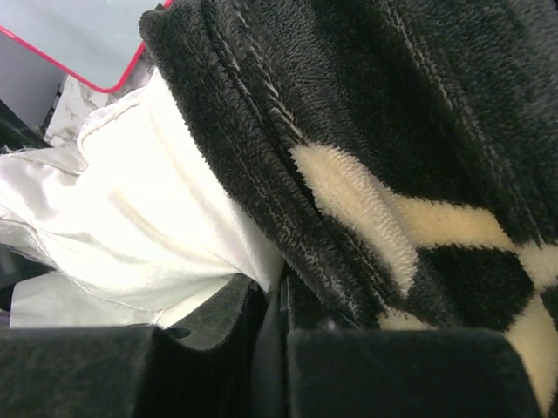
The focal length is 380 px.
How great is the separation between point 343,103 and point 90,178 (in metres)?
0.10

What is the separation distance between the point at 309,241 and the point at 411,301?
27mm

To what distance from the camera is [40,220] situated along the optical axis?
5.67 inches

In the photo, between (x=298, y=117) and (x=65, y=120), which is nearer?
(x=298, y=117)

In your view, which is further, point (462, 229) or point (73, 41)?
point (73, 41)

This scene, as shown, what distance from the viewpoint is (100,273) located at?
142 millimetres

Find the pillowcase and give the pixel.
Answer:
(459, 131)

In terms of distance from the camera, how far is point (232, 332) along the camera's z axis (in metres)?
0.07

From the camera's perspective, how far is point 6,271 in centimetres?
40.3

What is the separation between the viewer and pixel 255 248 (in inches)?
4.23

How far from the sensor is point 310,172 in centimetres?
8.9

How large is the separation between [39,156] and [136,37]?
1.246 feet

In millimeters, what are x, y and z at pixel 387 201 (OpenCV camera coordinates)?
(25, -2, 87)

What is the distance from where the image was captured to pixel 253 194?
0.09 metres

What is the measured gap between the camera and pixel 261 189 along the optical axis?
91 mm

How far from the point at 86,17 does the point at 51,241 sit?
0.41 m

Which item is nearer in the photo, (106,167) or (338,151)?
(338,151)

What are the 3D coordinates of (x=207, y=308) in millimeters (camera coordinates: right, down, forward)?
(-17, 24, 90)
